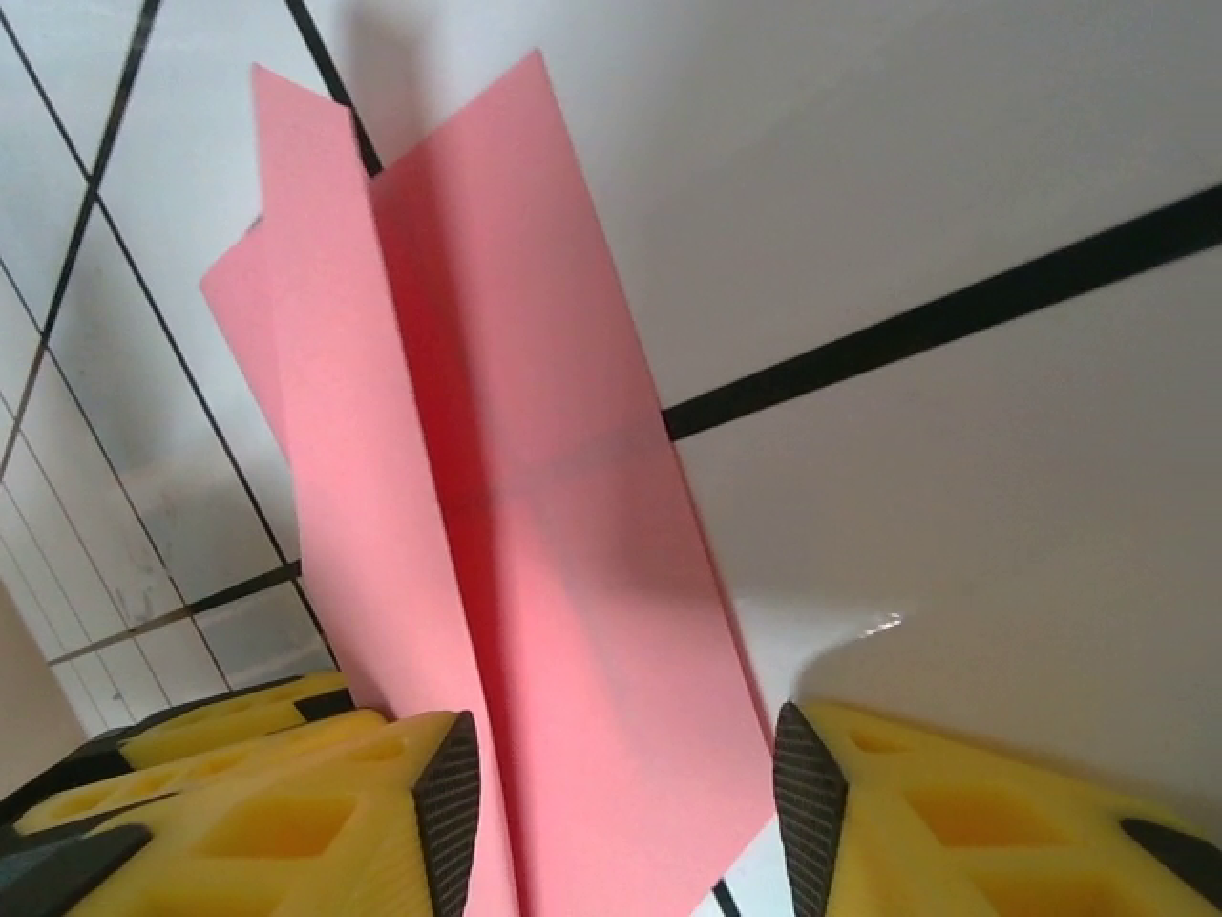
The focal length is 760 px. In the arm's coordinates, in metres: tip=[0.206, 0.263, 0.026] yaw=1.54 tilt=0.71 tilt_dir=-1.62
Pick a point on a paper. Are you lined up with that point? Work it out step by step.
Paper: pixel (535, 554)
Going straight down, the gripper lands at: (696, 681)
Gap right in the picture ≈ -0.029 m
Gap up in the picture ≈ 0.009 m
Picture right, in the arm's axes = (cos(yaw), sin(yaw)) = (cos(1.54), sin(1.54)) = (0.031, 1.000)
Picture up, in the arm's axes = (-sin(yaw), cos(yaw)) = (-1.000, 0.031)
Move = gap right · picture right + gap up · picture up = -0.029 · (0.031, 1.000) + 0.009 · (-1.000, 0.031) = (-0.010, -0.029) m
Target = tip + move = (0.206, 0.263) + (-0.010, -0.029) = (0.196, 0.234) m
Distance to move = √((-0.010)² + (-0.029)²) = 0.031 m
Lined up (within 0.02 m)? 0.031 ≥ 0.02, so no
